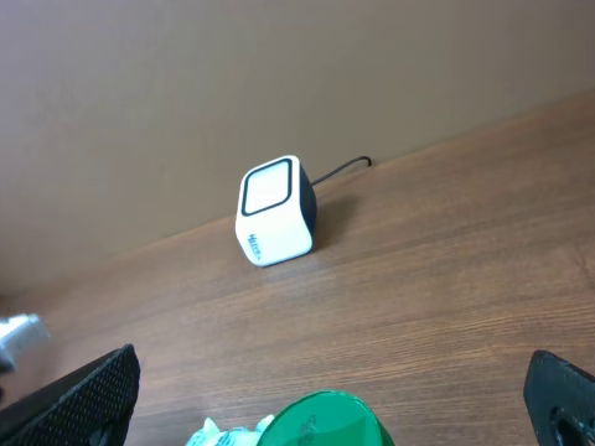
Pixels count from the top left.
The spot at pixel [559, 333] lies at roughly 25 centimetres from the camera.
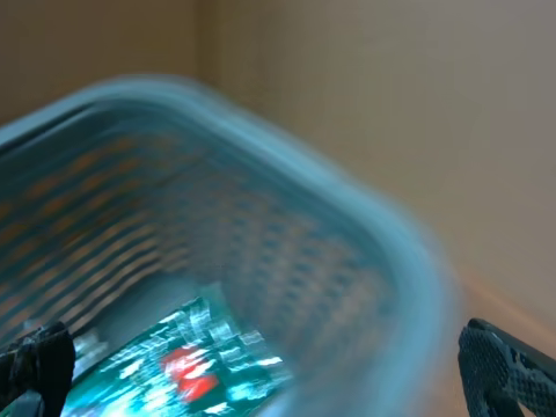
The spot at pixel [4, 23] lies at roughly 34 centimetres from the camera.
